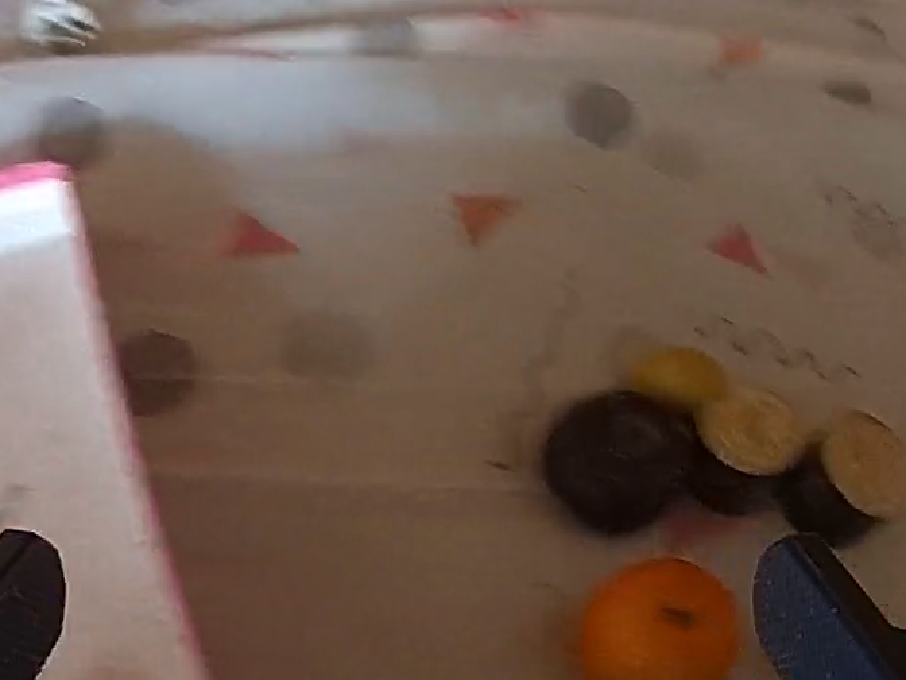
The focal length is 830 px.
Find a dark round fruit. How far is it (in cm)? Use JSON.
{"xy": [619, 451], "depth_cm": 21.6}
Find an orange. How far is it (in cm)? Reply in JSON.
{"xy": [657, 634], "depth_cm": 17.0}
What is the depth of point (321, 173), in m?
0.311
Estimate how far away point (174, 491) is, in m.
0.215
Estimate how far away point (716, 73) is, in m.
0.350
